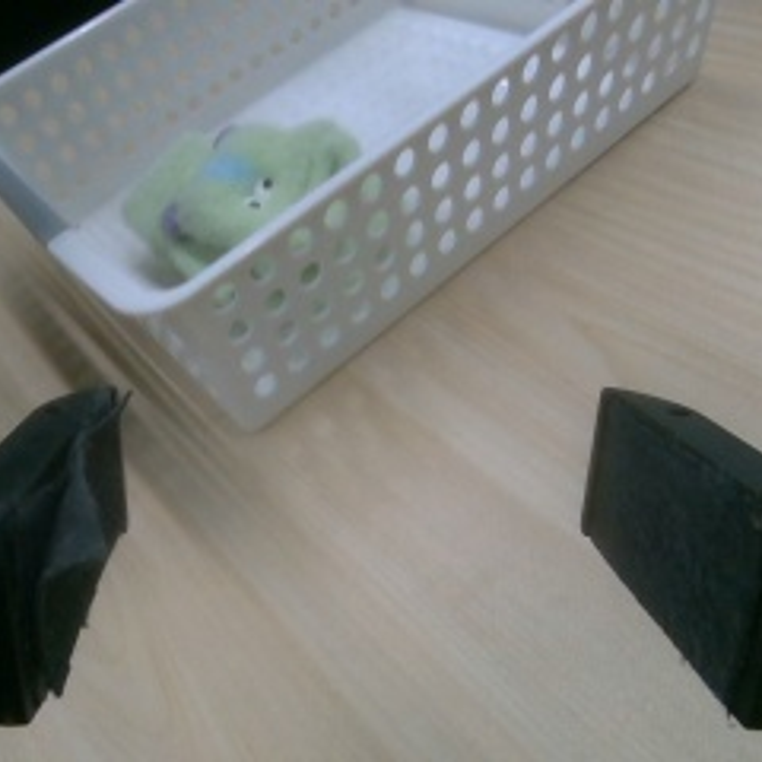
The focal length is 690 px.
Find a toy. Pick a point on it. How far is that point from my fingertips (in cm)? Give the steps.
Where the fingertips would meet: at (345, 421), depth ≈ 11.2 cm
Toy: at (230, 179), depth ≈ 27.9 cm
Forward = object depth - fingertip depth = 27.9 - 11.2 = 16.7 cm
Right of the fingertips ≈ -3.3 cm
Down from the fingertips ≈ -8.8 cm
Total distance = √(forward² + right² + down²) = √(16.7² + (-3.3)² + (-8.8)²) = 19.2 cm
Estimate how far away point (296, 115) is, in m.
0.38
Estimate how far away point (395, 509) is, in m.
0.23
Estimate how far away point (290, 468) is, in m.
0.25
